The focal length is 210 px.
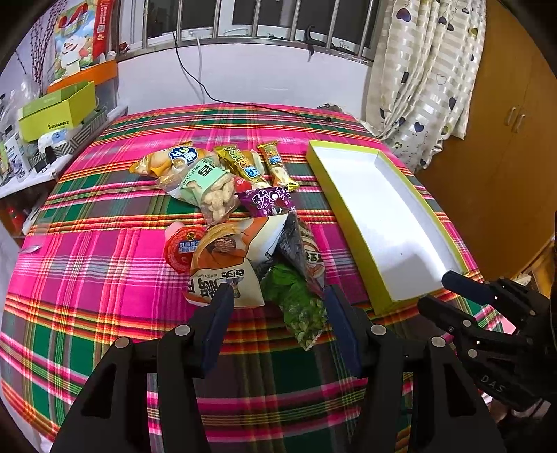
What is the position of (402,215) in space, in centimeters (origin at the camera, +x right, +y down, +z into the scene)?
(19.3, -2.9, 28.7)

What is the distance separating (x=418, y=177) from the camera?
964mm

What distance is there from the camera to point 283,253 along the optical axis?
174 mm

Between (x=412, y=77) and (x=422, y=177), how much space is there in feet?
1.857

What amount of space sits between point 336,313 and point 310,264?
90 mm

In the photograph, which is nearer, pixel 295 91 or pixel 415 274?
pixel 415 274

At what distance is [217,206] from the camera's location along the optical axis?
20.6cm

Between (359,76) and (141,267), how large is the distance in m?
0.951

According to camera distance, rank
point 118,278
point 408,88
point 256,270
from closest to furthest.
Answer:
point 256,270, point 118,278, point 408,88

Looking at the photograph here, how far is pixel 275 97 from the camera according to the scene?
2.338 ft

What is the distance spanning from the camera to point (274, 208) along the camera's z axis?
0.210 meters

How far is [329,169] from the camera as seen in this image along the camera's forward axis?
1.086 ft

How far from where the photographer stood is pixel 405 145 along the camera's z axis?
2.614ft

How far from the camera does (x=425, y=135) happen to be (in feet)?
2.358

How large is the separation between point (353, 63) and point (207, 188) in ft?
2.769

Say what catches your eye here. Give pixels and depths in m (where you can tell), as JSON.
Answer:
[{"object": "green pea packet", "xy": [299, 307], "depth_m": 0.146}, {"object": "orange-and-white pouch", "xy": [222, 265], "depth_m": 0.143}, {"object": "purple sachet", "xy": [270, 198], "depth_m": 0.211}, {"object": "small round red-lidded cup", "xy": [182, 249], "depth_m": 0.174}, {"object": "dark triangular packet", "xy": [305, 251]}, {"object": "clear peanut bag", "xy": [212, 191]}]

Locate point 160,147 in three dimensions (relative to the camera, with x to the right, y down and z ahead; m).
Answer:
(-0.221, -0.164, 0.339)

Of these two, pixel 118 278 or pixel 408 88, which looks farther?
pixel 408 88
